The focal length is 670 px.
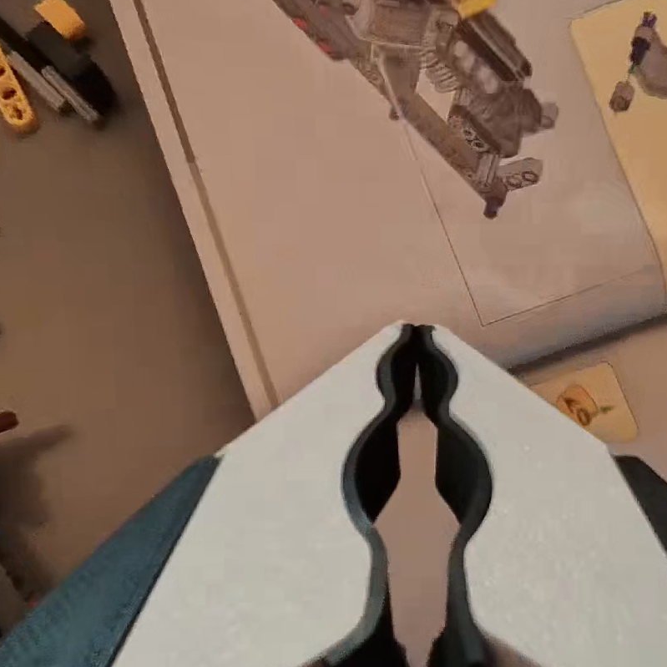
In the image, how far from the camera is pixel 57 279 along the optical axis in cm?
21.3

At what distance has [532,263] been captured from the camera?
0.185 meters

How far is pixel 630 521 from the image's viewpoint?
7.8cm

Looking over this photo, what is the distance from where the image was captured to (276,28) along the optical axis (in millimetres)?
206

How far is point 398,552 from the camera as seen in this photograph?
180 millimetres

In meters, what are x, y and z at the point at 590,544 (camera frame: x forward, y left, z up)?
(0.075, -0.031, -0.026)

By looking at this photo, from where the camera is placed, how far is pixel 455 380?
11.2 cm

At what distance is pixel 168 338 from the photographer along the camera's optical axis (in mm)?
205

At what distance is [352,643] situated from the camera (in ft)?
0.221

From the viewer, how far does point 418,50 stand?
0.664ft
